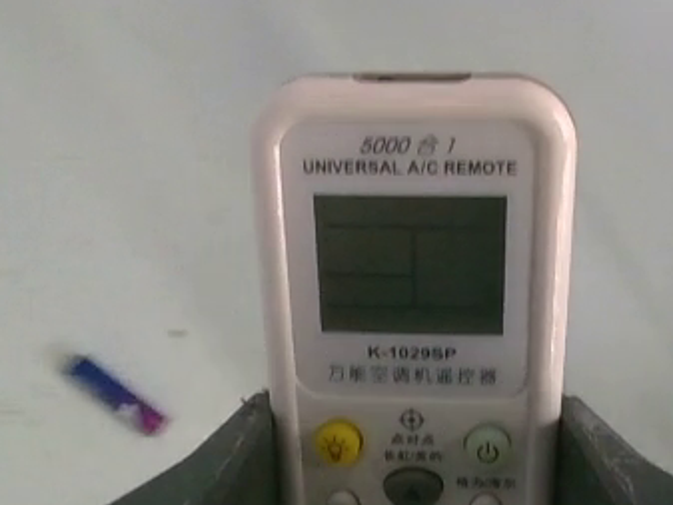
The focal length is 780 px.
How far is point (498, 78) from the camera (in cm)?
11.7
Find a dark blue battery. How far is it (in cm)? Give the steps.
Location: (84, 370)
Edge pixels: (67, 359), (160, 428)
Span in the image = √((160 − 67)² + (428 − 359)²) = 116 px
Physical span ≈ 4.4 cm
Distance = focal length × physical span ÷ span in the image = 780 × 4.4 ÷ 116 = 29.6 cm
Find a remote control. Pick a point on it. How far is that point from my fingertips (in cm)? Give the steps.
Where the fingertips would meet: pixel (420, 394), depth ≈ 14.9 cm
Remote control: pixel (416, 194), depth ≈ 11.8 cm
Forward = object depth − fingertip depth = 11.8 − 14.9 = -3.1 cm
Right of the fingertips ≈ 0.0 cm
Down from the fingertips ≈ -3.4 cm
Total distance = √(forward² + right² + down²) = √((-3.1)² + 0.0² + (-3.4)²) = 4.6 cm
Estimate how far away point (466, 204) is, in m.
0.119
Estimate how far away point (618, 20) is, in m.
0.557
